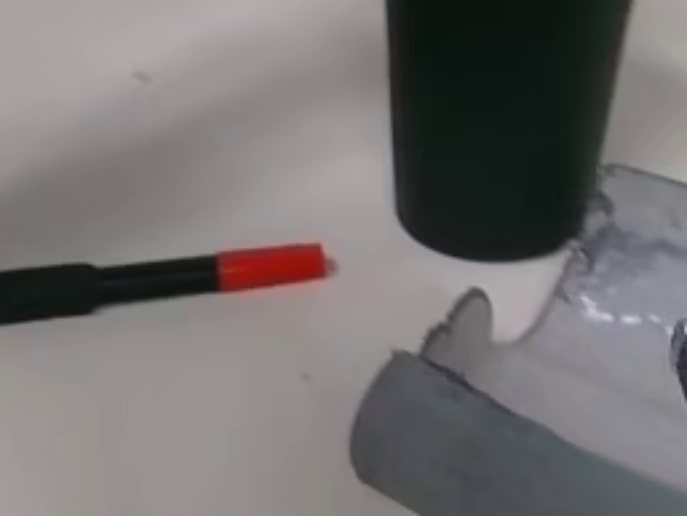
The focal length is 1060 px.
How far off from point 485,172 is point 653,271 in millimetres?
52

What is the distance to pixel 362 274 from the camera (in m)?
0.318

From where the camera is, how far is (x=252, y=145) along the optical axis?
0.385 meters

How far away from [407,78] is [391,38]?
0.040 feet

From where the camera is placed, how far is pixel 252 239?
0.335 meters

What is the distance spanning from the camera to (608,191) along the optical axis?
298 mm

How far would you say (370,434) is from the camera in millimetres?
231

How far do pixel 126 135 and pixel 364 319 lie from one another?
0.142 m

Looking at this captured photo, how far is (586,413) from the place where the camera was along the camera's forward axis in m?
0.265

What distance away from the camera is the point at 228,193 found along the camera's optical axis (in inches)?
14.12

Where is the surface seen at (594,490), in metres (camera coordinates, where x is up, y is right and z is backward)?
(-0.044, 0.047, -0.205)

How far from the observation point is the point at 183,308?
1.000 ft

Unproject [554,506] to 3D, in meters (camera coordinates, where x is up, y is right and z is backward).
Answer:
(-0.048, 0.040, -0.210)

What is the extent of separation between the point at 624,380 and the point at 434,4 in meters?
0.107

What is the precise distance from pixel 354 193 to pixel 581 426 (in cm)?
12.6

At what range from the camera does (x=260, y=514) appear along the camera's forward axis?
0.237 meters

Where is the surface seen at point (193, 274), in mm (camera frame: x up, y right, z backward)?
(-5, -44, -306)

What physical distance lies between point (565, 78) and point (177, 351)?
0.414 ft
